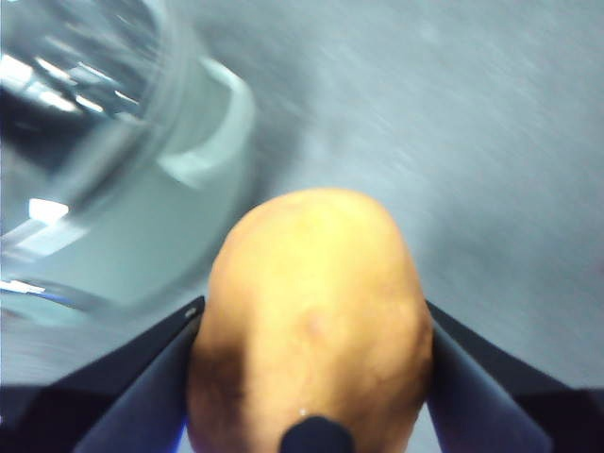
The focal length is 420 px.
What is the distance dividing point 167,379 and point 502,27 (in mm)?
405

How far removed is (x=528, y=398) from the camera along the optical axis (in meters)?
0.07

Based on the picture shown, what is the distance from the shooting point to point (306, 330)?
0.08 meters

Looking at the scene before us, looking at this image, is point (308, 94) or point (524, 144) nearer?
point (524, 144)

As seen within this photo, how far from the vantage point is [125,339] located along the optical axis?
0.34m

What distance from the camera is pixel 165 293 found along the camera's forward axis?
1.044 feet

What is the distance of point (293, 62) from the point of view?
16.11 inches

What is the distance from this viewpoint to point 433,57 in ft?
1.25

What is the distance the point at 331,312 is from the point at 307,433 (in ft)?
0.07

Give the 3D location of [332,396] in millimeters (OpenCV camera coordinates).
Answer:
(4, 31, 77)

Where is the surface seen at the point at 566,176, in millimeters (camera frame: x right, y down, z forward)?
(192, -36, 319)

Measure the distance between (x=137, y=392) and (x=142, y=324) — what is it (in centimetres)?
28.3

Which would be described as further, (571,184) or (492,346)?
(571,184)

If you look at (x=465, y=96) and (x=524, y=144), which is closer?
(x=524, y=144)

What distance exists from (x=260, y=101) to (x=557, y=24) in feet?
0.88

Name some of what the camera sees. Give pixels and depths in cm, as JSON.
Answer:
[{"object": "potato", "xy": [311, 321], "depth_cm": 8.1}, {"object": "pot", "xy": [124, 189], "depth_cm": 22.9}]

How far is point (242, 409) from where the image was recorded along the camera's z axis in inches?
3.18

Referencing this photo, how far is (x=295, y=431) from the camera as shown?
0.230 feet
